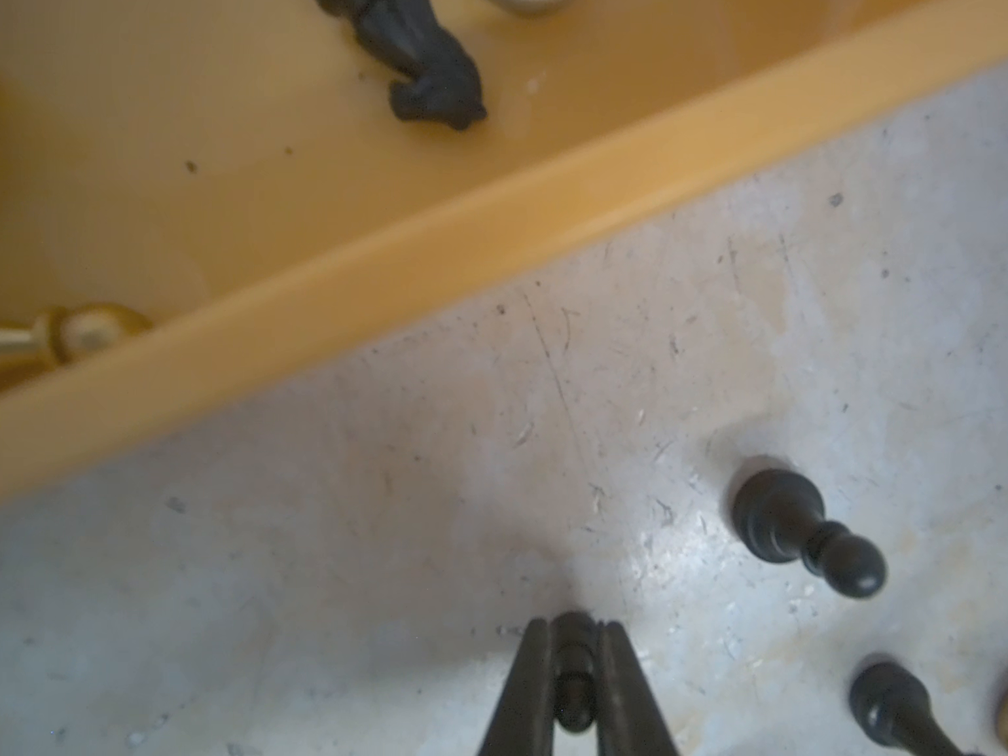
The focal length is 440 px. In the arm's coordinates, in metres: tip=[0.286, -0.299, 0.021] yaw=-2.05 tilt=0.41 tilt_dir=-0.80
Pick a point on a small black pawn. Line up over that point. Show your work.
Small black pawn: at (575, 659)
Going straight down, the gripper lands at: (559, 630)
Error right in the image ~ 0.003 m
Error up in the image ~ -0.003 m
Image right, in the arm's axes = (cos(yaw), sin(yaw)) = (cos(-2.05), sin(-2.05)) = (-0.461, -0.887)
Image up, in the arm's axes = (-sin(yaw), cos(yaw)) = (0.887, -0.461)
Move = error right * image right + error up * image up = 0.003 * (-0.461, -0.887) + (-0.003) * (0.887, -0.461) = (-0.004, -0.001) m
Goal = tip + move = (0.286, -0.299) + (-0.004, -0.001) = (0.282, -0.300) m
Distance to move = sqrt((-0.004)**2 + (-0.001)**2) = 0.004 m
Already lined up (within 0.02 m)? 0.004 < 0.02, so yes
